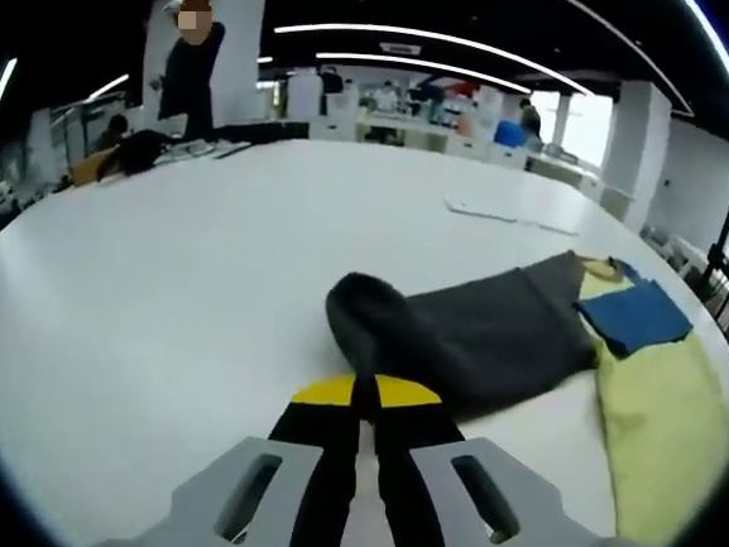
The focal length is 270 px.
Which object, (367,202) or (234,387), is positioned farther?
(367,202)

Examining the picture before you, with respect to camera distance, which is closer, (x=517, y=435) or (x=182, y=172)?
(x=517, y=435)

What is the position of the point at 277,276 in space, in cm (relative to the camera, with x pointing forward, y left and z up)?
(25.1, 8.4, -0.3)

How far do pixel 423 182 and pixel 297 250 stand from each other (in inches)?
14.24

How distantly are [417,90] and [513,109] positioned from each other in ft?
7.133

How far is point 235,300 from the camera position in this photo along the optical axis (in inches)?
8.47

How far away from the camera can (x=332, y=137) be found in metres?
2.087

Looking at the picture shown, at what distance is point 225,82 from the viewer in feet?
6.077

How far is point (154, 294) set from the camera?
0.204 meters

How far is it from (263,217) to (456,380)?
325mm

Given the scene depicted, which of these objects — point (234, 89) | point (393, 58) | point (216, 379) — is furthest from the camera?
point (393, 58)

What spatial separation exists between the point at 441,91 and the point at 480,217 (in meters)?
5.958

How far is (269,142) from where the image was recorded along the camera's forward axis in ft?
2.770

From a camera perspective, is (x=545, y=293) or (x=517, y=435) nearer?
(x=517, y=435)

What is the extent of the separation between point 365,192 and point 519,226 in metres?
0.277

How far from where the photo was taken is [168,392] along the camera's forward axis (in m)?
0.130

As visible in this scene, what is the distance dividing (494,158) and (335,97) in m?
1.475

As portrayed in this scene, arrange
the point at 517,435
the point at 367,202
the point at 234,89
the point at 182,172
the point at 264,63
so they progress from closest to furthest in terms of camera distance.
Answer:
1. the point at 517,435
2. the point at 367,202
3. the point at 182,172
4. the point at 234,89
5. the point at 264,63

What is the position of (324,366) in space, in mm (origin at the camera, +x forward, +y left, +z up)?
(170, 27, -62)

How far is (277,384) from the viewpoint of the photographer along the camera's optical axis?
0.154 metres

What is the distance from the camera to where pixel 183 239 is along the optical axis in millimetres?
295

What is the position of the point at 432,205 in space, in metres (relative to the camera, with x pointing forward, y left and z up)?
(0.428, -0.114, 0.113)

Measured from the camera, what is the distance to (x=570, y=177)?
2142 millimetres
